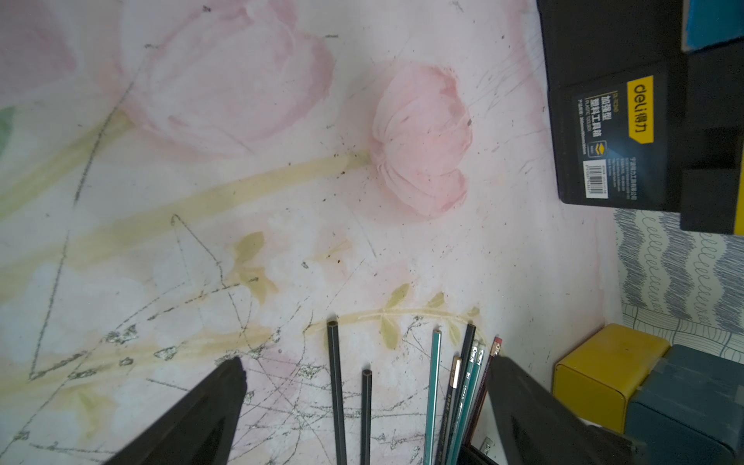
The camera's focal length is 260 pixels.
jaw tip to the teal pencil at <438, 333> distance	6.0 in.
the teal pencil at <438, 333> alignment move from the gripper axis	2.5 in right and 3.7 in down.
